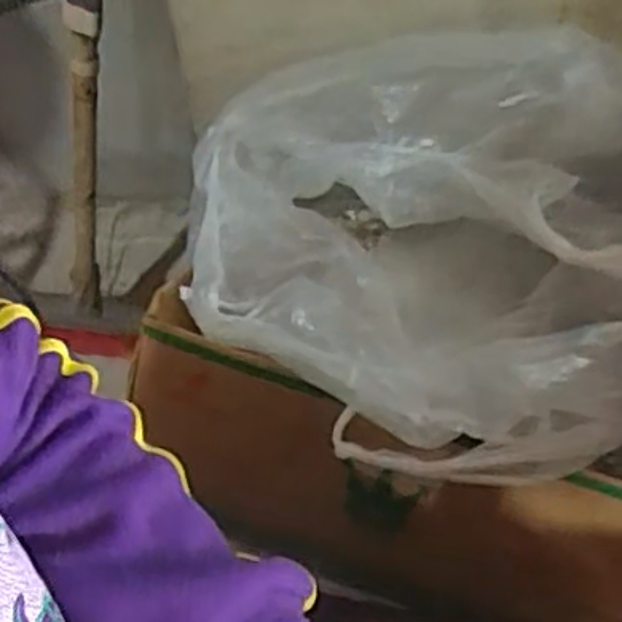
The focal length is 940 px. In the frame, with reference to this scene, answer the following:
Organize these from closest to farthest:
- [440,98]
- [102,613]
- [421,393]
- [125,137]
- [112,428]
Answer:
[102,613] → [112,428] → [421,393] → [440,98] → [125,137]

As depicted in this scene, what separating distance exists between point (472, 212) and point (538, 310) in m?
0.085

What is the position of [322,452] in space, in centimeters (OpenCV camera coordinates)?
(0.9, 10.1, 66.5)

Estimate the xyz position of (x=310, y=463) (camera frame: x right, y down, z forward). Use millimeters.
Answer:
(0, 109, 667)

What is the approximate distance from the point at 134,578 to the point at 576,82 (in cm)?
51.2

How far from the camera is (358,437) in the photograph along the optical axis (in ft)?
2.017

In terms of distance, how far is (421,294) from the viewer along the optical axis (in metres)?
0.669

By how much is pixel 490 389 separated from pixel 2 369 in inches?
11.77

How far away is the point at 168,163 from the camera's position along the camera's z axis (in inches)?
46.69

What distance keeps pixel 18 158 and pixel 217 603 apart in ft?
3.261

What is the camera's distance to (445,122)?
0.685 meters

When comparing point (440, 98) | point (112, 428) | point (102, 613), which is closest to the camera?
point (102, 613)

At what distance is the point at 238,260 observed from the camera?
70.6cm

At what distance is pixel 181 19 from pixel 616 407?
408 mm

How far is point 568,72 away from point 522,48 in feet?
0.133

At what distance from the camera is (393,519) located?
2.205 feet

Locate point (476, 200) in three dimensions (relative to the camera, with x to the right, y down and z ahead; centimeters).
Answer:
(11.9, -7.9, 67.1)

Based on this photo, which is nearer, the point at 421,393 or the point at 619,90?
the point at 421,393

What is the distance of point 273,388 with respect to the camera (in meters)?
0.663

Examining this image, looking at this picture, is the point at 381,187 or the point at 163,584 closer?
the point at 163,584

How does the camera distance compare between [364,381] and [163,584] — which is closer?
[163,584]

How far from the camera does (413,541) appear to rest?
0.673m

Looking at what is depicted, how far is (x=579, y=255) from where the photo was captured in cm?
59.3
